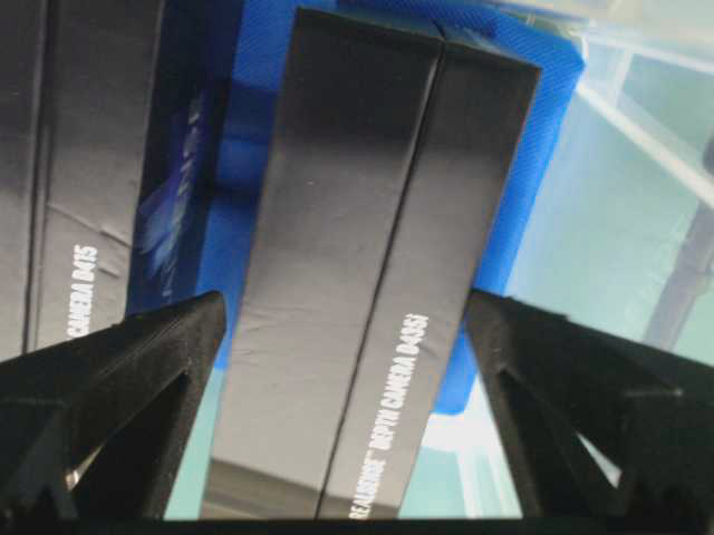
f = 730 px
### How far off is pixel (79, 490) from whoever took this picture in centimeters? Answer in JSON.
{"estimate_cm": 11.7}

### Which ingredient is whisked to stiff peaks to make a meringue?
Egg whites

### Check: the box at (368, 168) nearer than 20cm to camera? Answer in JSON.
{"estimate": true}

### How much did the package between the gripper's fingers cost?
The photo doesn't show a price, so I can't tell what it cost.

### How do pixel (413, 38) and pixel (512, 221) compare, which is closer to the camera? Answer in JSON.
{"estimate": "pixel (413, 38)"}

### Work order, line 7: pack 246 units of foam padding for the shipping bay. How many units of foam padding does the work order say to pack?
246 units

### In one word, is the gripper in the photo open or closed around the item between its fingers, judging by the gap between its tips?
Open

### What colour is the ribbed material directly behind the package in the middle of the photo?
Bright blue

### How far apart are pixel (79, 490) and the box at (368, 168) in real space, point to point in centimeters? Answer in JSON.
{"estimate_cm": 8.4}

